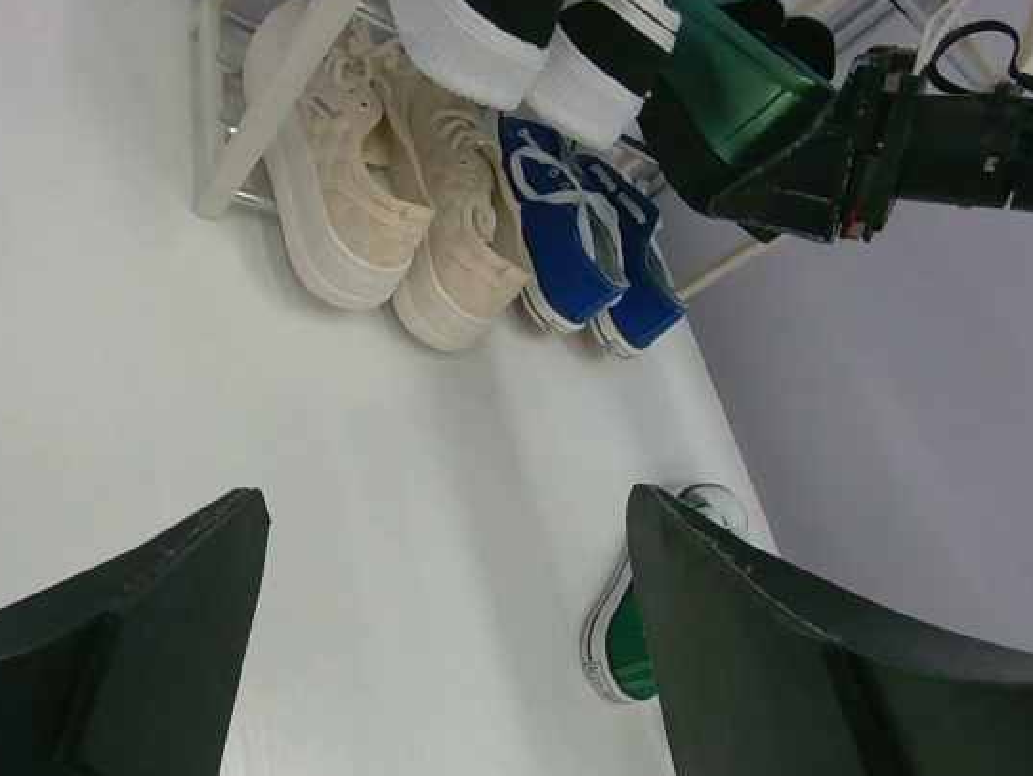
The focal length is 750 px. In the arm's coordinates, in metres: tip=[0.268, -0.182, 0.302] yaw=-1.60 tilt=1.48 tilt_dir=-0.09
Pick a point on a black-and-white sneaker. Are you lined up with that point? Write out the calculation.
Black-and-white sneaker: pixel (474, 12)
Spot straight below the gripper: (84, 728)
Offset right in the image ≈ 0.042 m
Offset up in the image ≈ 0.287 m
Image right, in the arm's axes = (cos(yaw), sin(yaw)) = (cos(-1.60), sin(-1.60)) = (-0.029, -1.000)
Image up, in the arm's axes = (-sin(yaw), cos(yaw)) = (1.000, -0.029)
Move = offset right × image right + offset up × image up = 0.042 × (-0.029, -1.000) + 0.287 × (1.000, -0.029) = (0.286, -0.050) m
New position = tip + move = (0.268, -0.182) + (0.286, -0.050) = (0.554, -0.232) m
Distance to move = √(0.286² + (-0.050)²) = 0.290 m
Lined up (within 0.02 m)? 0.290 ≥ 0.02, so no
